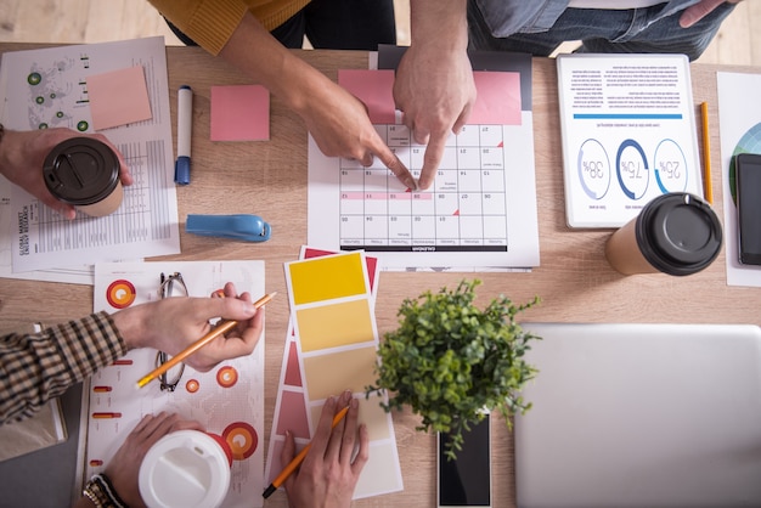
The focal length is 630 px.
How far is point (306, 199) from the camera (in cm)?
80.5
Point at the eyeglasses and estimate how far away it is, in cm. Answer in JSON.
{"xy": [161, 356], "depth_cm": 76.2}
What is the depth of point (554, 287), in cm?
78.6
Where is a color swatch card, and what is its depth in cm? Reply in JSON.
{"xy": [342, 354], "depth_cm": 76.0}
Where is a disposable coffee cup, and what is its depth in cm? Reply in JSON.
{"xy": [668, 237], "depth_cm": 68.9}
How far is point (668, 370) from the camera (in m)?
0.742
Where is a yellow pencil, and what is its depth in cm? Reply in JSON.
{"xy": [198, 344], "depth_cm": 68.6}
